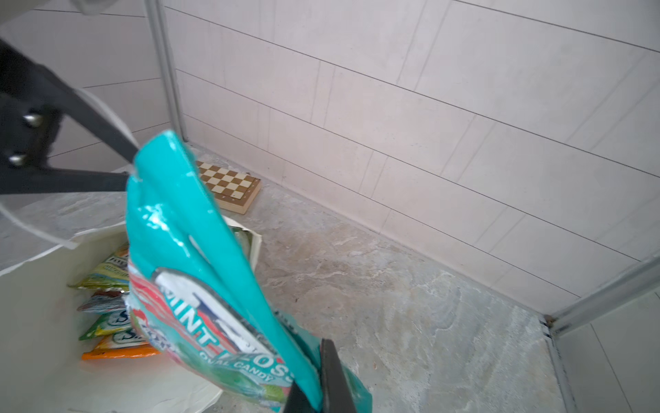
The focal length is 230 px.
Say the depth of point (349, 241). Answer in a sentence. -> Along the camera's viewing axis, point (349, 241) is 23.5 in out.
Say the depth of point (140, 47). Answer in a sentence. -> Along the camera's viewing axis, point (140, 47) is 23.9 in out.
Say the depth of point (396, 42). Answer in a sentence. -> Along the camera's viewing axis, point (396, 42) is 16.9 in out.
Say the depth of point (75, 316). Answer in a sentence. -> Along the camera's viewing axis, point (75, 316) is 10.5 in out.
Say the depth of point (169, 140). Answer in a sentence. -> Along the camera's viewing axis, point (169, 140) is 2.4 in out.
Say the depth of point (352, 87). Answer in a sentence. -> Along the camera's viewing axis, point (352, 87) is 19.7 in out.
